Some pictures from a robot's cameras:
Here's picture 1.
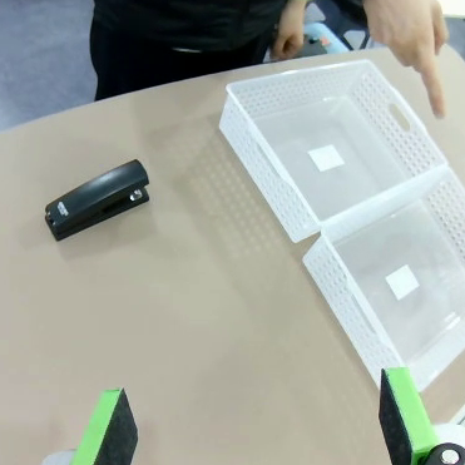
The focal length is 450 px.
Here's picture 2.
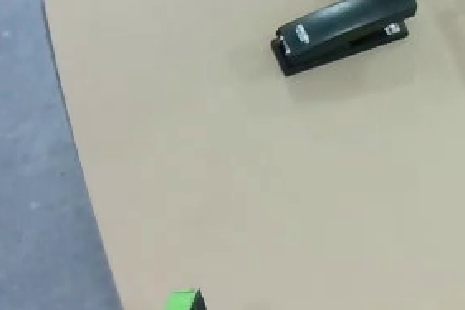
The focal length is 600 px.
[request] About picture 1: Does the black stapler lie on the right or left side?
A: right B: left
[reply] B: left
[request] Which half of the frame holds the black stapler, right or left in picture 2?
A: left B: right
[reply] B: right
